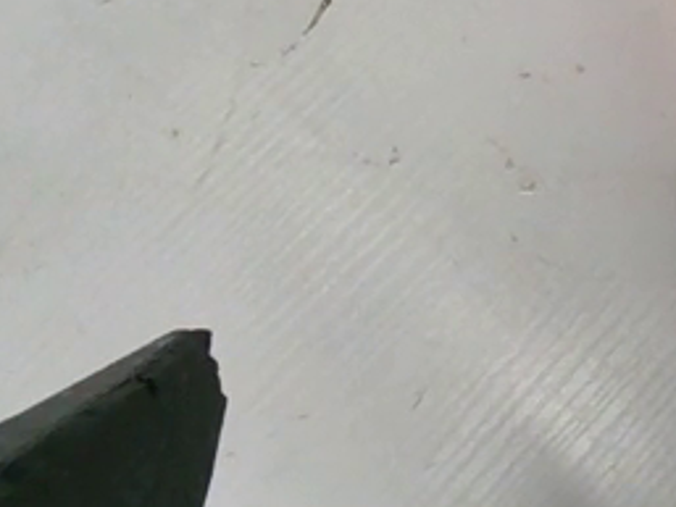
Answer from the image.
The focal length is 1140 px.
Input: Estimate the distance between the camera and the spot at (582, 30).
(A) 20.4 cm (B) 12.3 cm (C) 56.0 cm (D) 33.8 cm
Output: D
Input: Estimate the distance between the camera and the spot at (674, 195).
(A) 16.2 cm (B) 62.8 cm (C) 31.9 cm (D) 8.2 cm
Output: C
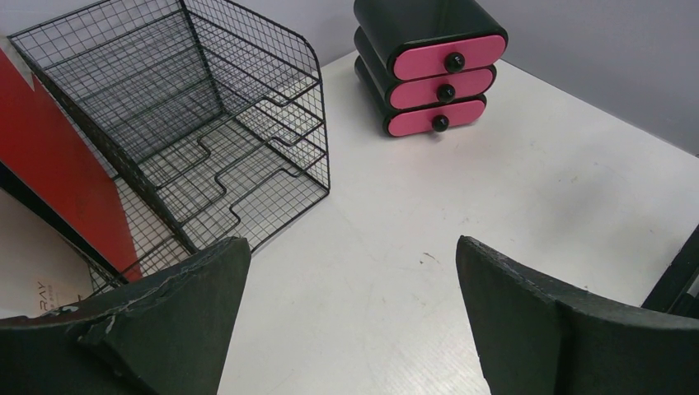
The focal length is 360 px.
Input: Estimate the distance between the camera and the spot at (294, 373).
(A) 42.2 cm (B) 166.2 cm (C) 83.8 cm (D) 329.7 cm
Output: A
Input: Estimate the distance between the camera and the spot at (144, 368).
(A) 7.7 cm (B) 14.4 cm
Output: A
